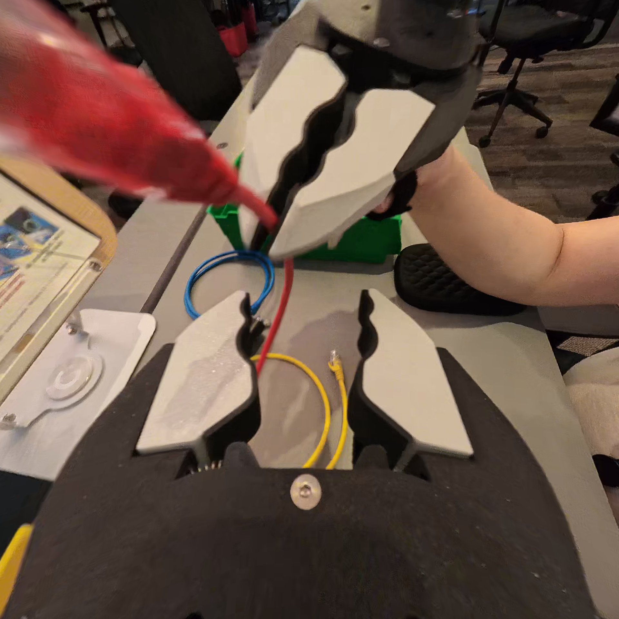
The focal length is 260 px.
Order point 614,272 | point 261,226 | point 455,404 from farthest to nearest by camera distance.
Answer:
point 614,272 > point 261,226 > point 455,404

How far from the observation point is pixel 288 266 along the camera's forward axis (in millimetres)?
142

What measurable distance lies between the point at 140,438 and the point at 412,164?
0.122 m

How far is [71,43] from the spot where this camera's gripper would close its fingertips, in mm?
119

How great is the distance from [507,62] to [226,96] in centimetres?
178.9

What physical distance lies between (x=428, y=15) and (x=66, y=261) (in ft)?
1.179

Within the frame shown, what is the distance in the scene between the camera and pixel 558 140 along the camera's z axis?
1.778 metres

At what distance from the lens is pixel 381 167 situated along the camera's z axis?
0.316 ft

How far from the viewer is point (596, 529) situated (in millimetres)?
239

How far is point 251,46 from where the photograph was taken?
3.842 meters

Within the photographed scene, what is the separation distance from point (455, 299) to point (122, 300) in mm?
531

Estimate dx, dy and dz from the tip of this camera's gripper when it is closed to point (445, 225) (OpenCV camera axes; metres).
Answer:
(0.147, -0.081, 0.134)

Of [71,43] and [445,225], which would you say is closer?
[71,43]

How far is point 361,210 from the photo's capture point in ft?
0.326

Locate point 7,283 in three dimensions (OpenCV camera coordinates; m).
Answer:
(-0.277, -0.024, 0.238)

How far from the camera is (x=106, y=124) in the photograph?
0.034 meters

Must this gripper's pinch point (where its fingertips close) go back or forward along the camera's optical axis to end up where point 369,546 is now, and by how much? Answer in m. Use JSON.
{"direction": "back", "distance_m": 0.101}

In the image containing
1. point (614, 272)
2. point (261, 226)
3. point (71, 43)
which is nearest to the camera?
point (71, 43)

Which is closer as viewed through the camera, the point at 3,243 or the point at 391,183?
the point at 391,183

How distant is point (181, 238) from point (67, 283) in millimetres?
275

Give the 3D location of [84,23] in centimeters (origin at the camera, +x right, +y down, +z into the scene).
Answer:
(-213.7, -271.9, 246.8)

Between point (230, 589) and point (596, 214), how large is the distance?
1010 mm

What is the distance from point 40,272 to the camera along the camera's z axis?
25.8 centimetres

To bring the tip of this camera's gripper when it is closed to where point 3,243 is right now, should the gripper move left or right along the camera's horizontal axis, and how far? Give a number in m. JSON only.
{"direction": "left", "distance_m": 0.282}

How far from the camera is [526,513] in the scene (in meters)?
0.050

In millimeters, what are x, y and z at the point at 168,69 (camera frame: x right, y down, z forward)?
(-566, -962, 1040)

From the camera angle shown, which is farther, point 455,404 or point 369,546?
point 455,404
